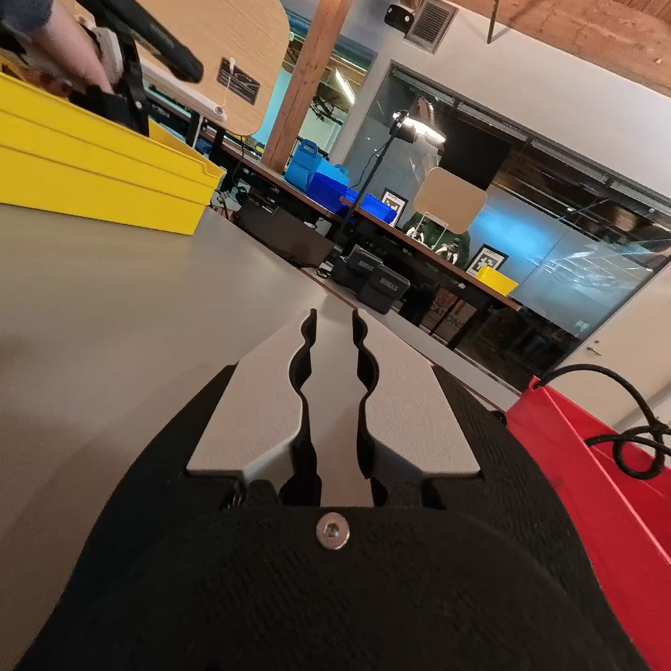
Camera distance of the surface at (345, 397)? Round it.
about 11 in
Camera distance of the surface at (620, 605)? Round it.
about 4 in
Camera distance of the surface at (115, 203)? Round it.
about 12 in
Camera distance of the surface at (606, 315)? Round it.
about 126 in
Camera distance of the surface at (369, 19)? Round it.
about 129 in
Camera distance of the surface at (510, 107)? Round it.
about 119 in
